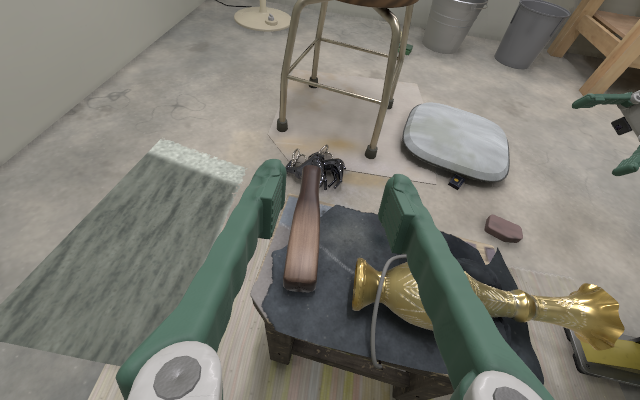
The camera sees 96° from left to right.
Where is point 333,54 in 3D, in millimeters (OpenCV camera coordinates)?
(69, -744, 1477)

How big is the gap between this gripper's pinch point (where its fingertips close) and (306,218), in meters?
0.23

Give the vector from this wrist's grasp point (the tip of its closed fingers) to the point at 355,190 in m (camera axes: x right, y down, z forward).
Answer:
(0.103, -0.025, 0.727)

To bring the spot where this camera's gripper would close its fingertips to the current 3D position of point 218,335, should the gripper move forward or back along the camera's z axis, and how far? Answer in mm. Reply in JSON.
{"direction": "back", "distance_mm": 86}

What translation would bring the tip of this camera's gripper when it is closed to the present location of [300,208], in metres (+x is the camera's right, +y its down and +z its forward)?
(-0.036, 0.017, 0.234)

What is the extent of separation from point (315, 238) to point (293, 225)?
36 mm

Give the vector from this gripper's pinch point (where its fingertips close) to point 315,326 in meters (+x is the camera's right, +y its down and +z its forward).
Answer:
(-0.014, 0.154, 0.165)

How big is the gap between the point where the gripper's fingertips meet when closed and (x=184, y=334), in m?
0.12

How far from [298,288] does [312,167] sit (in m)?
0.20

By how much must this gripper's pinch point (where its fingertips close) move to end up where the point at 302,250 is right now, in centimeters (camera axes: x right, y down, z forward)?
(-3.1, 6.9, 19.0)

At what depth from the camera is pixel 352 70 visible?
1391 millimetres

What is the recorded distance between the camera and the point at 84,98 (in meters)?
1.05

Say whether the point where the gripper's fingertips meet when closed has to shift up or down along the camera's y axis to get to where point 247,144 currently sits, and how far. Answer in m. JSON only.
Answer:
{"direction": "up", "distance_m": 0.185}

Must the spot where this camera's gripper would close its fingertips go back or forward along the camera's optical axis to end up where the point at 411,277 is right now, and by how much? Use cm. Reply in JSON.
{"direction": "forward", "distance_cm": 14.3}

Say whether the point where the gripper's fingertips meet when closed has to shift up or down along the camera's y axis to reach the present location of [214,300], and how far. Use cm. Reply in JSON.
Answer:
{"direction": "down", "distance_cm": 3.5}

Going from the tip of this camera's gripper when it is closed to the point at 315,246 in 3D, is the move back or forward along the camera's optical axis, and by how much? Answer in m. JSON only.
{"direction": "forward", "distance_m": 0.196}

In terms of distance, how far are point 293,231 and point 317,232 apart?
0.03 m

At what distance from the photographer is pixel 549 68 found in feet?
5.38

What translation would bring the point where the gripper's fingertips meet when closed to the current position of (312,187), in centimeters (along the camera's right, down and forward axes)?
(-2.0, -1.5, 26.4)

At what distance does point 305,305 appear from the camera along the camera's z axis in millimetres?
356
